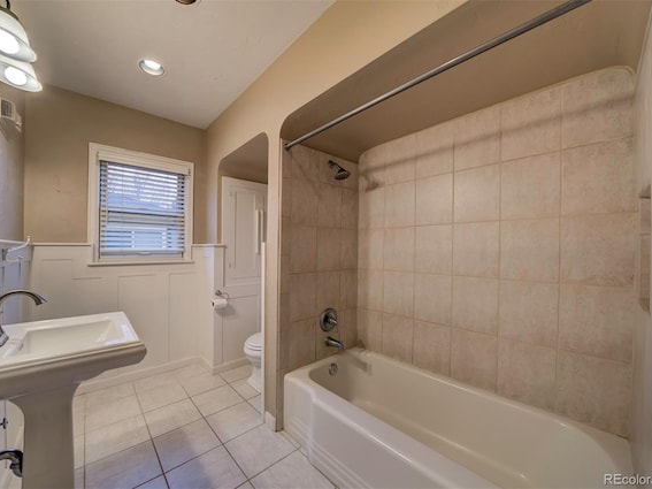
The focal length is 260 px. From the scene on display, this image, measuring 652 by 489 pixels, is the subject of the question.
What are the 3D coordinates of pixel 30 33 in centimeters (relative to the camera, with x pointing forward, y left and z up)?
(144, 175, 124)

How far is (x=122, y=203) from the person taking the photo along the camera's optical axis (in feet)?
7.31

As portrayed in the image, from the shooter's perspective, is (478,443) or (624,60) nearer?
(624,60)

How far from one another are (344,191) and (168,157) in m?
1.75

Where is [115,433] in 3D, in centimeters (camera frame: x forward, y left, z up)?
(164, 139, -123)

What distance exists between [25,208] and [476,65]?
301 cm

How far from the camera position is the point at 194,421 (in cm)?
179

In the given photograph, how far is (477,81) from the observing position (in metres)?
1.39

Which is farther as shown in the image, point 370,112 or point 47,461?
point 370,112

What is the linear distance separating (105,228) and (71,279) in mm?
466

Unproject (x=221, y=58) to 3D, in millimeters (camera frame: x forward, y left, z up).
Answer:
(1688, 697, 1223)

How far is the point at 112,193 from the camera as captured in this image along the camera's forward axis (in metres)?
2.18

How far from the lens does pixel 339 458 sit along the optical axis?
1.36 m

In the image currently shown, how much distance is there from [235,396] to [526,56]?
9.17 ft

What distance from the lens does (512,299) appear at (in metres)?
1.54

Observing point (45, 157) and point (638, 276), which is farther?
point (45, 157)

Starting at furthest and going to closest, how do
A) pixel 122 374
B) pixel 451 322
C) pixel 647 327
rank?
pixel 122 374 → pixel 451 322 → pixel 647 327

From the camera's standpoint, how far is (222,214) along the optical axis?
2.50m

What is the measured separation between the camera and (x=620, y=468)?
1.13 meters

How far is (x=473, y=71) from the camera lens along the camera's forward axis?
4.34ft

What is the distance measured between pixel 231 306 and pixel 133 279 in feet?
2.95

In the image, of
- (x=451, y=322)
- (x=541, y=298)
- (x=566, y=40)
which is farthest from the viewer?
(x=451, y=322)

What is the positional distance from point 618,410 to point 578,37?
1.62m
